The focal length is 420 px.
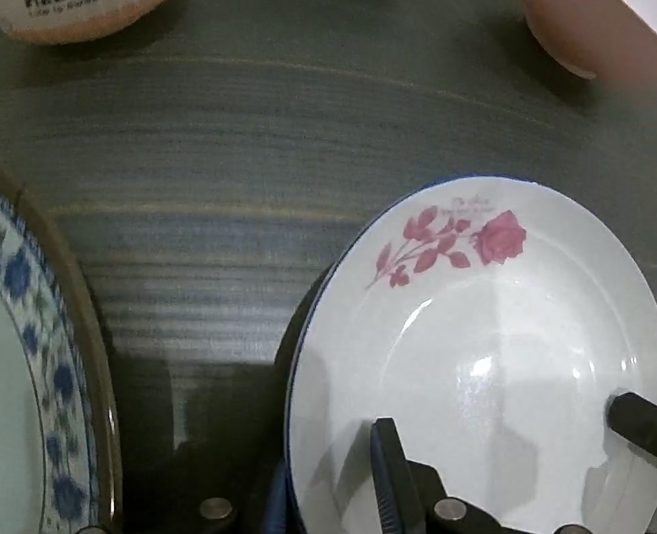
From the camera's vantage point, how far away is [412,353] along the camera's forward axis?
0.131 m

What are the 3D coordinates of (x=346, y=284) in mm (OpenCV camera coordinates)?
(5, 5, 117)

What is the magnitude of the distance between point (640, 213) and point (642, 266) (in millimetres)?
33

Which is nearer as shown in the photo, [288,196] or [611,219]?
[288,196]

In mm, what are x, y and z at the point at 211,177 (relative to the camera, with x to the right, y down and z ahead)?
(-38, -29, 131)

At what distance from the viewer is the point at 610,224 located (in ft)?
0.562

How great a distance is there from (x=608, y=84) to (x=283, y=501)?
0.300 m

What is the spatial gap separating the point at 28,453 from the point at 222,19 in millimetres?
176

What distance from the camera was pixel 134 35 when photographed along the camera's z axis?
143 mm

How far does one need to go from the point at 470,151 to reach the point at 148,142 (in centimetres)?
12.1

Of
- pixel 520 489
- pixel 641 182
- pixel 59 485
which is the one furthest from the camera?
pixel 641 182

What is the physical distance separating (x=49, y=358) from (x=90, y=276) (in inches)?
1.10

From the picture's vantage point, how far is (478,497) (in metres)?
0.120

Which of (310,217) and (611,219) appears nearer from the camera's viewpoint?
(310,217)

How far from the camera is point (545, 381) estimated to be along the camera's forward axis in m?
0.141

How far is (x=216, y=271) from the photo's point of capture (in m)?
0.122

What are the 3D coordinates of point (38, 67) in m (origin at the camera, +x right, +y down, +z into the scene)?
(-0.119, -0.088, 0.130)

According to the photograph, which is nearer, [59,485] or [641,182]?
[59,485]

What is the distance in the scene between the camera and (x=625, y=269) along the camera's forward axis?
0.146 metres

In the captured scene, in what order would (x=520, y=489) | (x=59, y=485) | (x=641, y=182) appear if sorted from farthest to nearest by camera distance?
(x=641, y=182)
(x=520, y=489)
(x=59, y=485)

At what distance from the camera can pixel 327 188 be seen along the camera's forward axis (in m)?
0.138

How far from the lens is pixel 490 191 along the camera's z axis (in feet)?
0.444

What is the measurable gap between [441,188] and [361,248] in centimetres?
3.5
